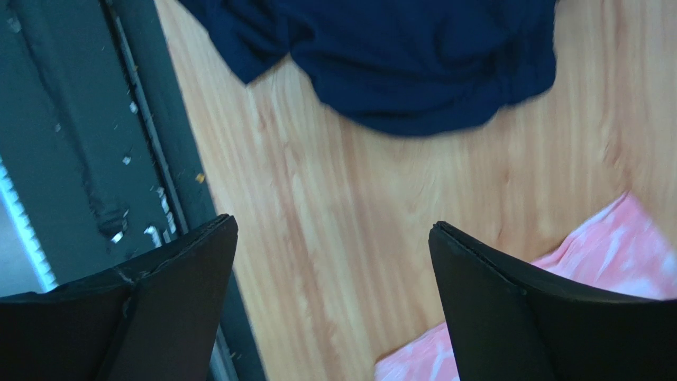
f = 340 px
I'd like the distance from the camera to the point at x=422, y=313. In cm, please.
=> 33.3 cm or so.
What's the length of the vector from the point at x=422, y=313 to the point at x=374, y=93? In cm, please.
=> Estimated: 22.3 cm.
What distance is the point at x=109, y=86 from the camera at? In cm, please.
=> It's about 27.1 cm away.
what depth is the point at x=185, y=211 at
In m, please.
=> That's 0.307 m.
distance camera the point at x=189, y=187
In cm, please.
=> Roughly 30.4 cm.
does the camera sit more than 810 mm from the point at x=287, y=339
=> No.
